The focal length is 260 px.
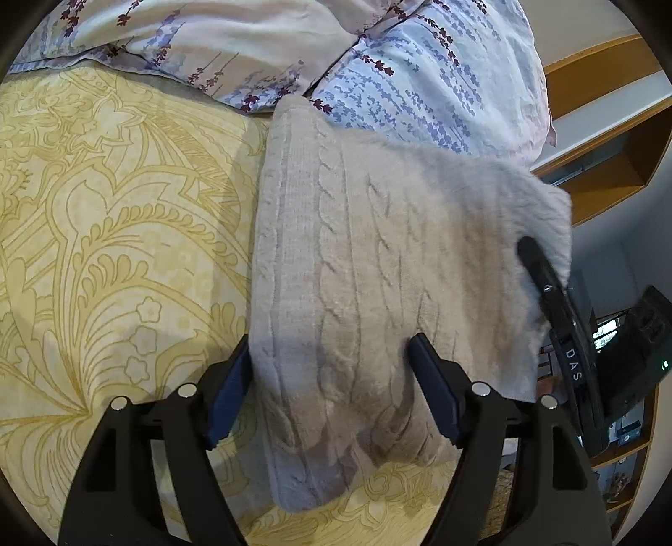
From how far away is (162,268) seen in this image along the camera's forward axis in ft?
0.32

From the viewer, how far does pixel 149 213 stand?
0.321ft

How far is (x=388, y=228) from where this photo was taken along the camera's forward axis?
13.9cm

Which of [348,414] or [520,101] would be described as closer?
[348,414]

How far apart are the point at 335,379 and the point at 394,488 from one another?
0.13m

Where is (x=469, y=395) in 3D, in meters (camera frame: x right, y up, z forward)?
(0.045, -0.041, 0.071)

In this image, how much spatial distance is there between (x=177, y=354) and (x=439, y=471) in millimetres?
248

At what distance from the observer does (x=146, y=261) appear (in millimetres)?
91

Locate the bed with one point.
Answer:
(105, 234)

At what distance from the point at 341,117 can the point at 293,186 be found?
12.3cm

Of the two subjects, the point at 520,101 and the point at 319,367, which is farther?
the point at 520,101

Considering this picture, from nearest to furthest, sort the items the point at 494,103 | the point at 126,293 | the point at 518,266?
1. the point at 126,293
2. the point at 518,266
3. the point at 494,103

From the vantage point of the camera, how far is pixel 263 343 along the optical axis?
94 mm

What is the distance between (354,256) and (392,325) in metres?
0.04

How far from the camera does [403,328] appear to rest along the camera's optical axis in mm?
120

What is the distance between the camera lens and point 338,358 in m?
0.10

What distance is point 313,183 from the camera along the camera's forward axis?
0.411 ft

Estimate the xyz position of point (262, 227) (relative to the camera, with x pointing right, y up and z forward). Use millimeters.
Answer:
(-33, 22, 114)
